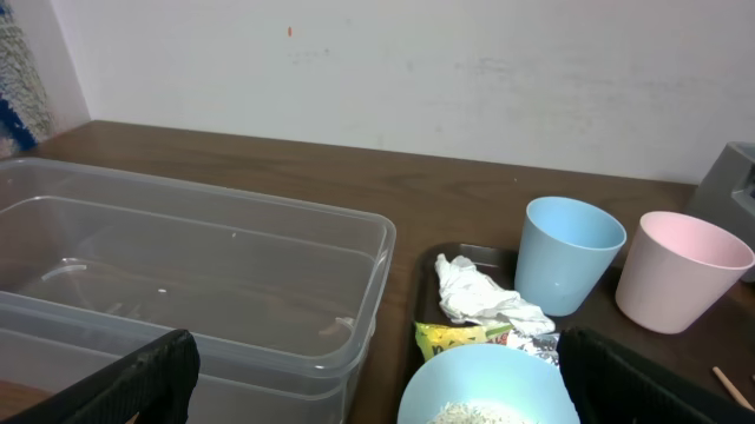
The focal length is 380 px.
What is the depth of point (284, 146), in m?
0.61
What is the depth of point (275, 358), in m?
0.17
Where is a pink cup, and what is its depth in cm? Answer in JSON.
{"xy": [688, 259], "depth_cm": 27.0}
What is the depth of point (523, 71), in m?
0.53
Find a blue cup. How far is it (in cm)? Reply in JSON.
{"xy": [564, 270], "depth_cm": 29.1}
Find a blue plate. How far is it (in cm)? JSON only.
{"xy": [478, 371], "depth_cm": 23.7}
